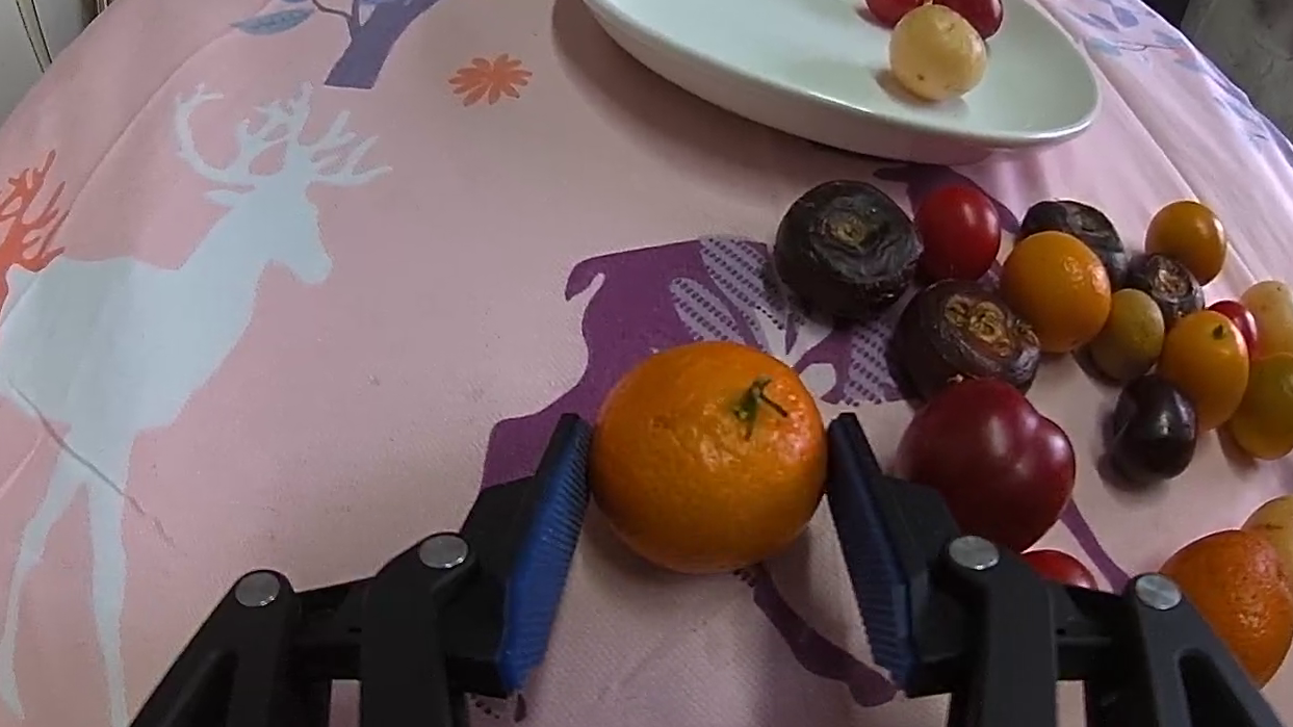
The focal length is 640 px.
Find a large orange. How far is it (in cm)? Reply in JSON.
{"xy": [706, 459], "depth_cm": 10.3}
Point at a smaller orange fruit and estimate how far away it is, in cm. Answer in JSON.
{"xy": [1054, 280], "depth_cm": 16.6}
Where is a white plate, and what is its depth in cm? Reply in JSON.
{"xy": [742, 3], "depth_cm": 30.0}
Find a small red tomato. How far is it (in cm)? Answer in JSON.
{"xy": [961, 233], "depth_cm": 18.1}
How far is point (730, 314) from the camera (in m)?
0.175
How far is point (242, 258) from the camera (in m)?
0.156
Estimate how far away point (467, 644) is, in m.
0.063
